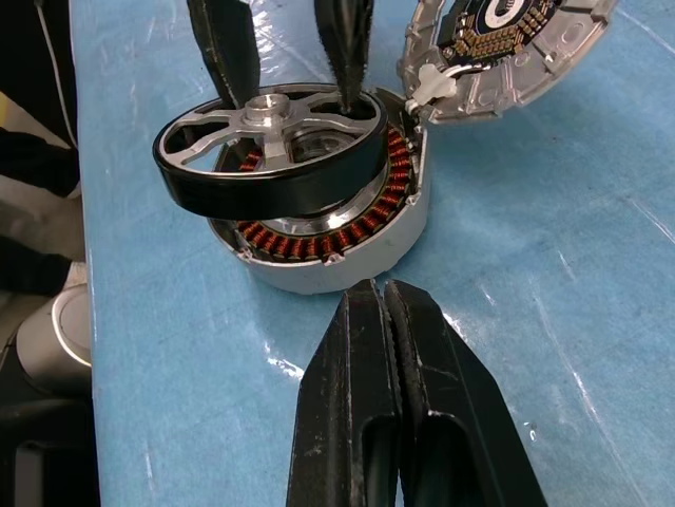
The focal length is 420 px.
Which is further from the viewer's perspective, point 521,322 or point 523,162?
point 523,162

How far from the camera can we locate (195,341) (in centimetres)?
17.4

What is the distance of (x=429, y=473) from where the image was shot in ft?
0.204

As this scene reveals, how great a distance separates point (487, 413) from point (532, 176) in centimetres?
13.9

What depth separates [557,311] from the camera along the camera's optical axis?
146 millimetres

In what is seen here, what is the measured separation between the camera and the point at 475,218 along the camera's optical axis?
0.170 metres

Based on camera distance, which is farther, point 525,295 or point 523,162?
point 523,162

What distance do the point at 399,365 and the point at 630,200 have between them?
0.140 m

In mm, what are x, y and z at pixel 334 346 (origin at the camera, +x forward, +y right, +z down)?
(73, 0, 16)

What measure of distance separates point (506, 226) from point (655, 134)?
0.239 ft

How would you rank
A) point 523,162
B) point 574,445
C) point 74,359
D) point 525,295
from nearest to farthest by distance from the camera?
point 574,445 → point 525,295 → point 523,162 → point 74,359

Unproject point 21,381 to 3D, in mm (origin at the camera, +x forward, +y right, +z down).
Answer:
(290, -222, 88)

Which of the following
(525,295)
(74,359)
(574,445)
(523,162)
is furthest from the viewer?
(74,359)

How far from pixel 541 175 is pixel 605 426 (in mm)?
96

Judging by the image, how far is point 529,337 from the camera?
0.474ft

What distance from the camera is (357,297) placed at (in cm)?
8.3

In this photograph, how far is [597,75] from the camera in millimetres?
191

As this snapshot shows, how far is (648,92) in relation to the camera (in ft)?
0.590

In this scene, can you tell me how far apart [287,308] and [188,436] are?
0.197 ft

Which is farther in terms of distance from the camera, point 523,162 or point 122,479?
point 523,162

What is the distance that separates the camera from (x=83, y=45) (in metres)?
0.329

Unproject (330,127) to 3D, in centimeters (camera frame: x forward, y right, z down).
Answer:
(13.7, -0.2, -4.2)
